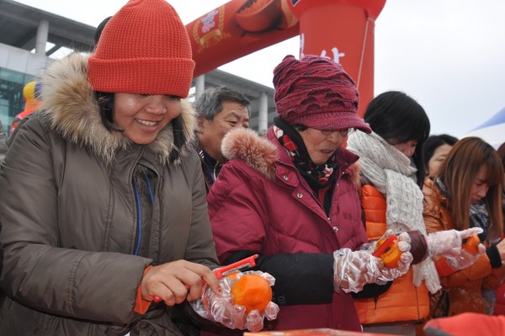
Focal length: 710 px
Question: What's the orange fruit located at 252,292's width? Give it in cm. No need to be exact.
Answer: ~8 cm

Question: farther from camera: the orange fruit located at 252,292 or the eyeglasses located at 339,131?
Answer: the eyeglasses

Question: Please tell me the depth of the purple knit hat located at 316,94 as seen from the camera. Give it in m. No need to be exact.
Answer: ~1.75 m

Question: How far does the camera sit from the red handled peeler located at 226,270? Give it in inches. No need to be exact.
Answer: ~53 in

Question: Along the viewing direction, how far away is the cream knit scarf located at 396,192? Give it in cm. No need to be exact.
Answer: ~200 cm

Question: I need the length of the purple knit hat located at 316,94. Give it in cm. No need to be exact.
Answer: ~29 cm

